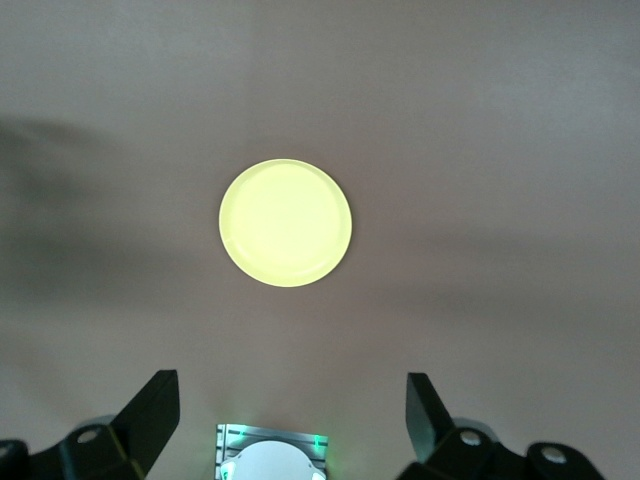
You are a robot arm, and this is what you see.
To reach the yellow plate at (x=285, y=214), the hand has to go left.
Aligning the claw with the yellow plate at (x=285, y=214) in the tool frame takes 38 mm left and 53 mm up.
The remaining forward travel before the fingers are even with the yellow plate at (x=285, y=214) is 397 mm.
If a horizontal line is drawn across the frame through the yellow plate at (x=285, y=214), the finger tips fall below it.
